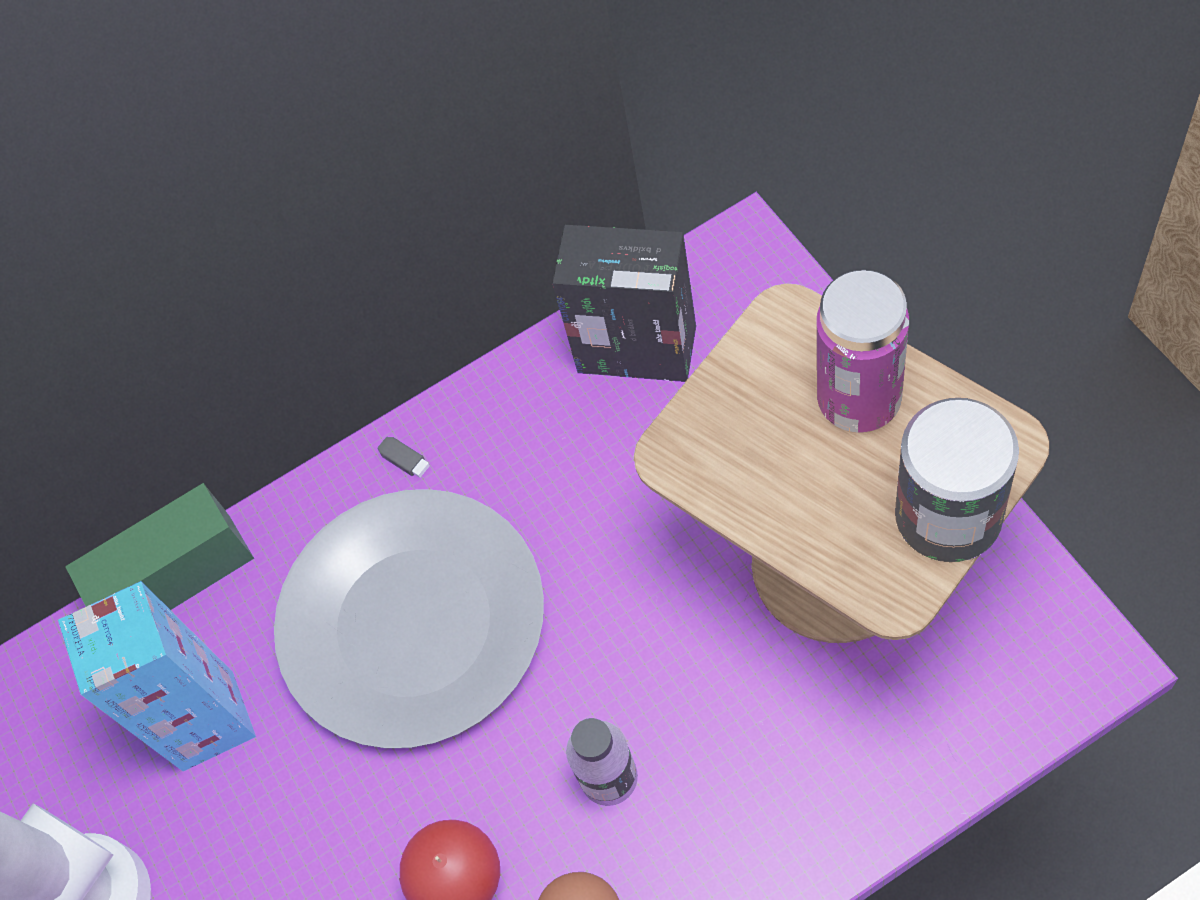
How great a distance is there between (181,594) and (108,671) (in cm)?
24.1

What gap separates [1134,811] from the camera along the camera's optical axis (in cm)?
205.5

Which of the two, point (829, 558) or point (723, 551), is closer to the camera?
point (829, 558)

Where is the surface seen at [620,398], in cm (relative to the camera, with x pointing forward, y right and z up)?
(143.8, 1.9, 4.7)

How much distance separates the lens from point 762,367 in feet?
3.89

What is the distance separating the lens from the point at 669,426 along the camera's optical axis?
1.17 m

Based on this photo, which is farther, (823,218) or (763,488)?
(823,218)

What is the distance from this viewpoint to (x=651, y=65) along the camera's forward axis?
2.71 m

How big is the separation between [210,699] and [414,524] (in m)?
0.24

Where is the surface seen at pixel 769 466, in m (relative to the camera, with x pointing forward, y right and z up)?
(1.149, 0.122, -0.012)

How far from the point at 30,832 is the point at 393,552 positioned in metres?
0.40

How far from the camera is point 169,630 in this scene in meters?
1.20

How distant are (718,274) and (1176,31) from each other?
1.49 meters

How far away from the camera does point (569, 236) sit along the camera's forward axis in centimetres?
133.8

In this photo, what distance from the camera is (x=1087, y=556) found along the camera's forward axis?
2218 mm

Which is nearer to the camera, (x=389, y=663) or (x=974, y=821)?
(x=974, y=821)

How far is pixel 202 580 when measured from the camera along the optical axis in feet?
4.57
